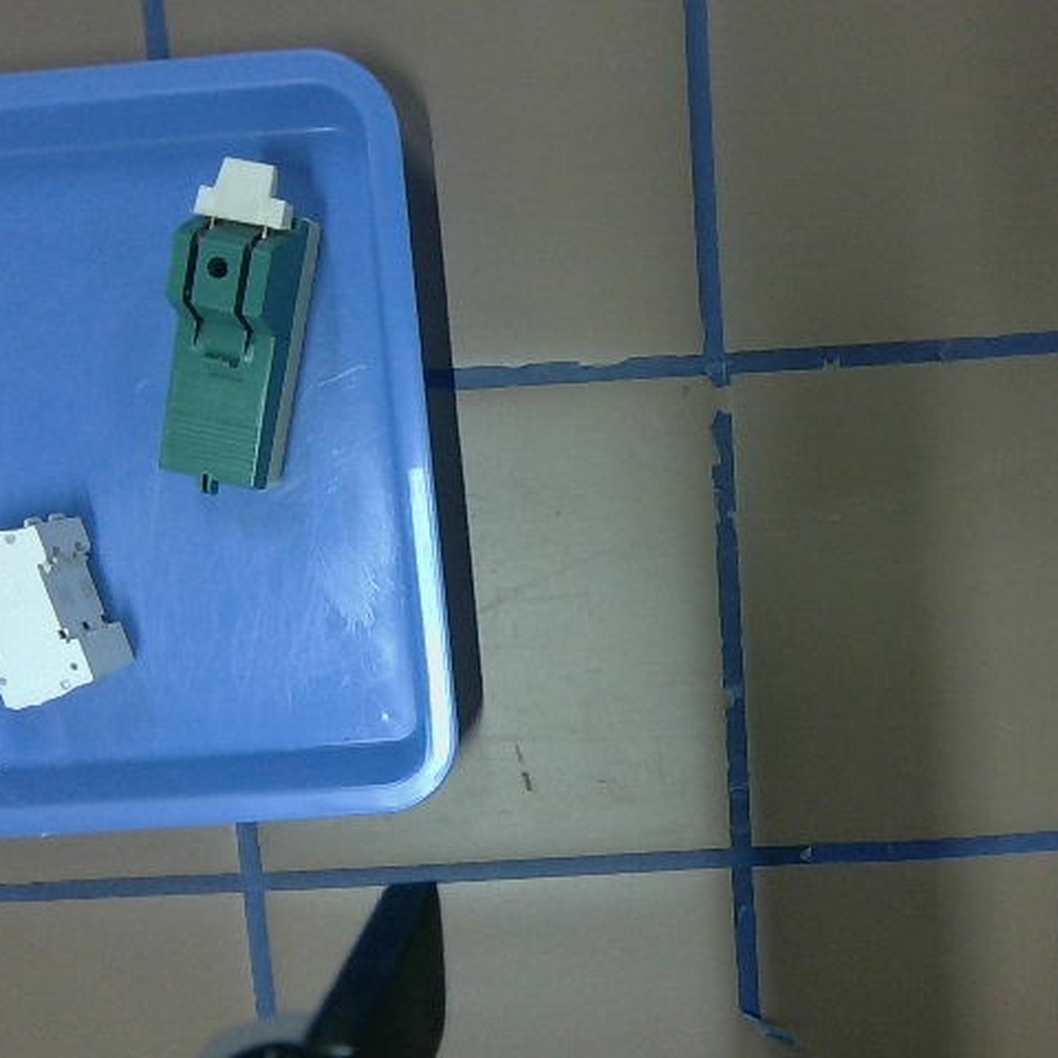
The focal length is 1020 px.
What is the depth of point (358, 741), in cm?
48.9
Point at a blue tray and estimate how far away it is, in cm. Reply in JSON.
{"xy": [285, 693], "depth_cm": 48.7}
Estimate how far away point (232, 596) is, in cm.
48.1
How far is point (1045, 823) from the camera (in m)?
0.497
